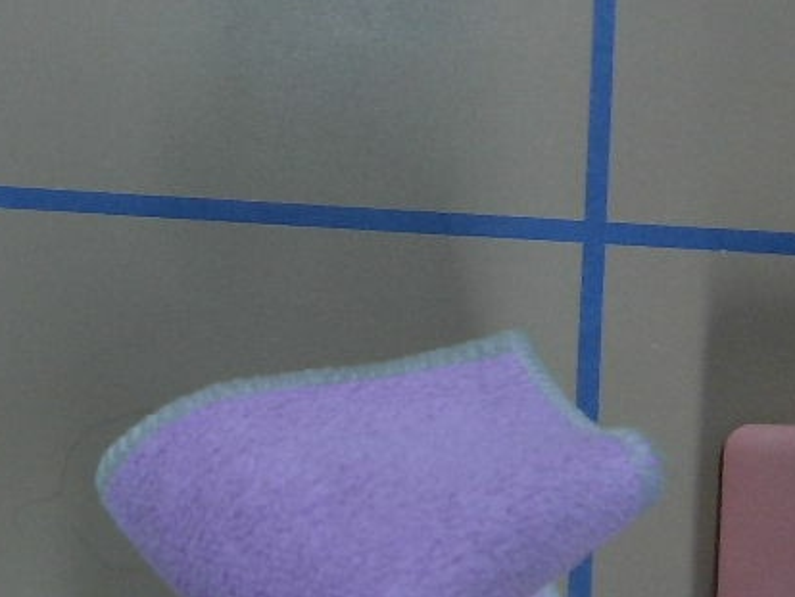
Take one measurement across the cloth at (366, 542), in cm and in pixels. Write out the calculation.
Actual size: about 10.3 cm
Edge pixels: (153, 568), (641, 509)
Apparent size = sqrt((641 - 153)^2 + (568 - 509)^2) = 492 px
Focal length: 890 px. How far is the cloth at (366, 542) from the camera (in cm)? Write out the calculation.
Distance from the camera = focal length * actual size / apparent size = 890 * 10.3 / 492 = 18.6 cm
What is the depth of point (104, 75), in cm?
41.4
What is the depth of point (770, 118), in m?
0.400
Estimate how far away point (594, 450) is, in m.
0.186
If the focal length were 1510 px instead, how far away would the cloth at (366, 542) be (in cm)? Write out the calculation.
Distance from the camera = focal length * actual size / apparent size = 1510 * 10.3 / 492 = 31.6 cm
